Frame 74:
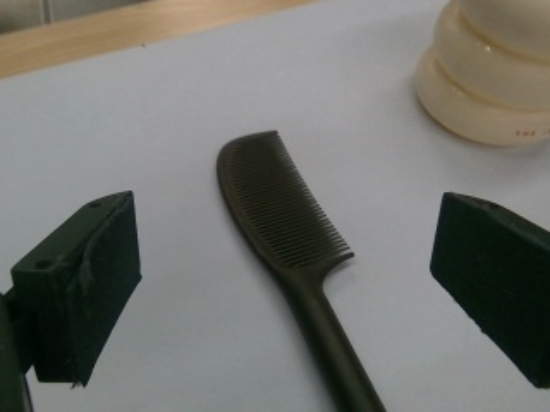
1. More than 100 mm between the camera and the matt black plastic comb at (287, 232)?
Yes
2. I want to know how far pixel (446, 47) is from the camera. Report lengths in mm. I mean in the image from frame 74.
Looks like 234 mm.
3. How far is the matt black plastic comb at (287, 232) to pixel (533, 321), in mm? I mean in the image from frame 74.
141 mm or so.
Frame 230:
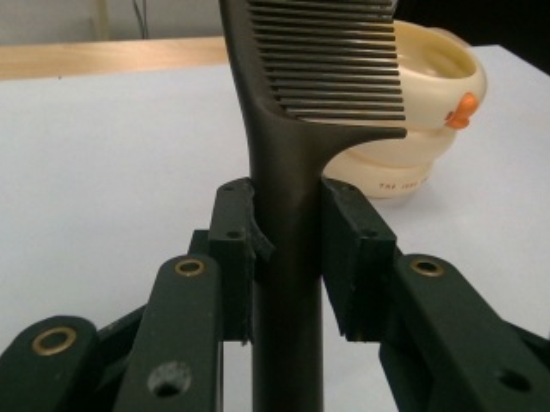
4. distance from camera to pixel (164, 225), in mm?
About 233 mm from the camera.
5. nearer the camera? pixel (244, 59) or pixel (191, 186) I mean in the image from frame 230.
pixel (244, 59)
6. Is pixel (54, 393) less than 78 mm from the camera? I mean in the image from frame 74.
No
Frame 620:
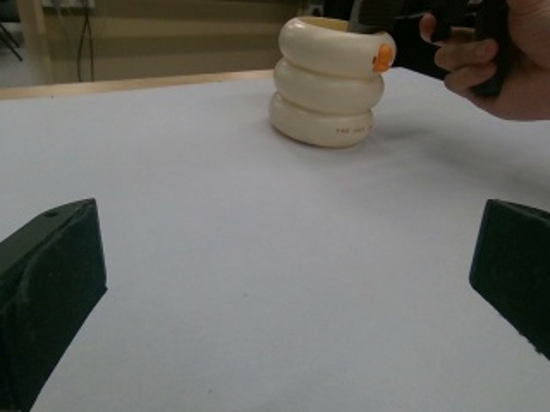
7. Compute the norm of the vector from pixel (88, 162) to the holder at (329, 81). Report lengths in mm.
203 mm or so.
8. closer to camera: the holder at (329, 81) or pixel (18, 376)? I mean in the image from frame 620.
Pixel (18, 376).
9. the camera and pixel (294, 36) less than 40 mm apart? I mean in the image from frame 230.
No
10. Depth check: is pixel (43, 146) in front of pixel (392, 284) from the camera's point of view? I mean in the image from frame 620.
No
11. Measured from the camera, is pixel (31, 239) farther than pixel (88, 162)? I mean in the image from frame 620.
No
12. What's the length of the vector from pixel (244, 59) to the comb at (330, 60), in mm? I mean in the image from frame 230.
Straight line: 22 mm.
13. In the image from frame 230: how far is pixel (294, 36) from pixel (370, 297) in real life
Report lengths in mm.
That's roughly 65 mm.
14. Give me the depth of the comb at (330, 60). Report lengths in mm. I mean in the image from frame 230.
The depth is 95 mm.
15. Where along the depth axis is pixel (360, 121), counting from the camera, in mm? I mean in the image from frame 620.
It's 342 mm away.
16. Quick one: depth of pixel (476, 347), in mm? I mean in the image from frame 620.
Pixel (476, 347) sits about 185 mm away.
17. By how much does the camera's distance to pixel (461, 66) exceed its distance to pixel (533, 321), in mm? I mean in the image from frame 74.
Estimated 151 mm.
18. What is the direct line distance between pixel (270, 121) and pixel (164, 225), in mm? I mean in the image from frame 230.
They're about 165 mm apart.
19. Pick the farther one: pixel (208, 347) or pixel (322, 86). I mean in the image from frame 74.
Probably pixel (322, 86).
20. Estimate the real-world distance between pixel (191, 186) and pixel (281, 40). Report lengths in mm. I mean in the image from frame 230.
Roughly 181 mm in a straight line.
